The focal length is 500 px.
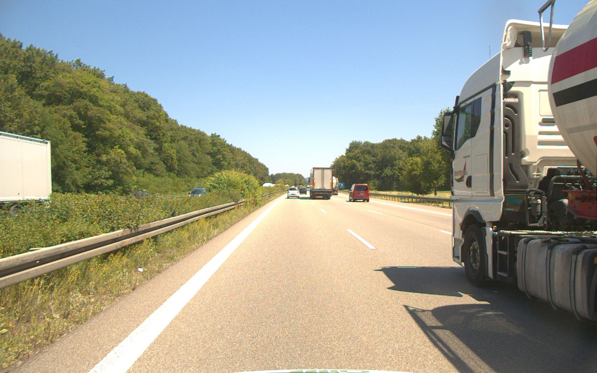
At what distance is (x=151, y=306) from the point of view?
6.34 m

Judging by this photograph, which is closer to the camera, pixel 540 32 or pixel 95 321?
pixel 95 321

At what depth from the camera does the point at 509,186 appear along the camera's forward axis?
6.91 meters

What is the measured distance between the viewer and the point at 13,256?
6.26 m

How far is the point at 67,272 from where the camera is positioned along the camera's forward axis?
7.23 meters

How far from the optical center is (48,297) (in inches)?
232

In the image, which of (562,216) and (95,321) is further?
(562,216)

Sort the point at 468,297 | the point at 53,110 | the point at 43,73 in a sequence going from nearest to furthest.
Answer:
1. the point at 468,297
2. the point at 53,110
3. the point at 43,73

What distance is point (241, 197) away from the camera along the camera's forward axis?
3119 centimetres

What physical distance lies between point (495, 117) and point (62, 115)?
69.9 m

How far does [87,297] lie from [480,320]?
4.72 meters

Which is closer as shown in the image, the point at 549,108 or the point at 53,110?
the point at 549,108

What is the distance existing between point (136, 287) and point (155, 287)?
0.28 metres

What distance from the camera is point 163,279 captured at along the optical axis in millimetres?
8148

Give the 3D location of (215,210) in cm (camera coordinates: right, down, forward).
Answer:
(-348, 104, 1995)

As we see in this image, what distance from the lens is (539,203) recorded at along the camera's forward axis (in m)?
6.08

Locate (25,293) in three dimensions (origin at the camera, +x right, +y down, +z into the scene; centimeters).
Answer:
(-334, 126, 605)

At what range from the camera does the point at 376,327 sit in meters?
5.43

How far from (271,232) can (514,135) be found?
10.9 meters

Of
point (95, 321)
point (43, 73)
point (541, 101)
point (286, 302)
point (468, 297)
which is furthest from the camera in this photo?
point (43, 73)

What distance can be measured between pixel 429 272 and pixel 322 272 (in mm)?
1946

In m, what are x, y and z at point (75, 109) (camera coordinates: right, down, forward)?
(-32.88, -10.19, 72.31)

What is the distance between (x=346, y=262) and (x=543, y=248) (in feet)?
15.1
